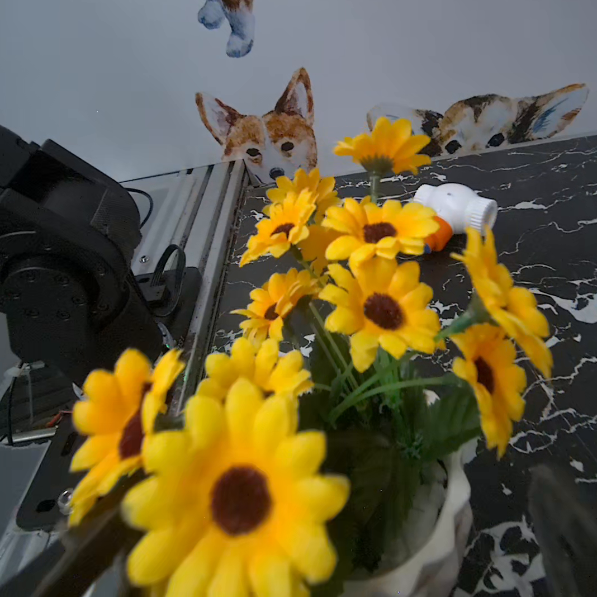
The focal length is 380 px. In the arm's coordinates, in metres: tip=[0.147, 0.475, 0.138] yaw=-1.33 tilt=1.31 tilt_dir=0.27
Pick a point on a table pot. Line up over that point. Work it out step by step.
Table pot: pixel (420, 533)
Going straight down, the gripper lands at: (366, 547)
Offset right in the image ≈ 0.019 m
Offset up in the image ≈ 0.003 m
Image right, in the arm's axes = (cos(yaw), sin(yaw)) = (cos(-1.33), sin(-1.33)) = (0.238, -0.971)
Image up, in the arm's axes = (-sin(yaw), cos(yaw)) = (0.971, 0.238)
Move = offset right * image right + offset up * image up = 0.019 * (0.238, -0.971) + 0.003 * (0.971, 0.238) = (0.007, -0.018) m
New position = tip + move = (0.147, 0.475) + (0.007, -0.018) = (0.154, 0.457) m
Distance to move = sqrt(0.007^2 + (-0.018)^2) = 0.019 m
Lined up before the move (within 0.02 m)? 0.019 < 0.02, so yes
